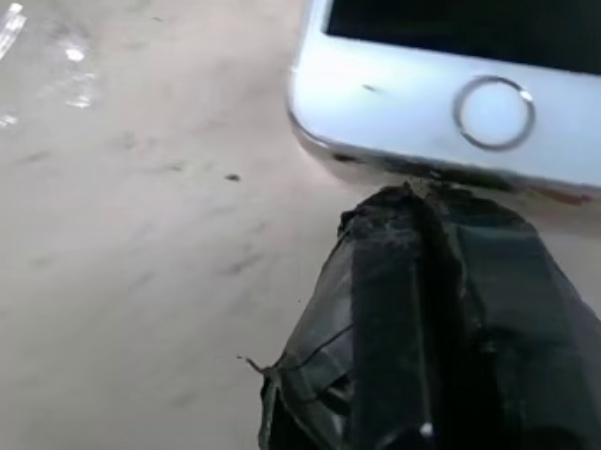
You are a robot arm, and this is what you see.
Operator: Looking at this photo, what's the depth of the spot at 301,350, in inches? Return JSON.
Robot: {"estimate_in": 2.6}
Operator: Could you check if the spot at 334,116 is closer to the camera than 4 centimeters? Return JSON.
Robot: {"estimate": false}
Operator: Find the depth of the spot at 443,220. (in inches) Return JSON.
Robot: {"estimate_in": 3.2}
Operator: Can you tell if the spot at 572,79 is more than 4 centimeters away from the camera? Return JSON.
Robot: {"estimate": true}
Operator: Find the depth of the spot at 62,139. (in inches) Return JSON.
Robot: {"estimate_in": 4.4}
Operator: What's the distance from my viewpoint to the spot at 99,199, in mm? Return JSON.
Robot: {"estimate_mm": 111}
